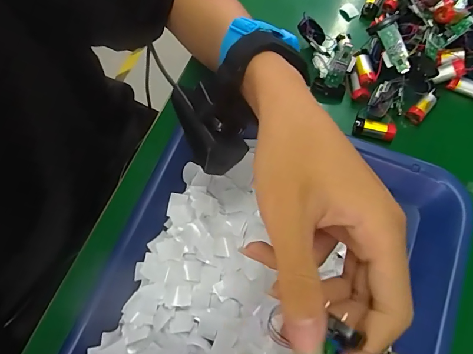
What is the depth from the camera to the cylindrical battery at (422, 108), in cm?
34.8
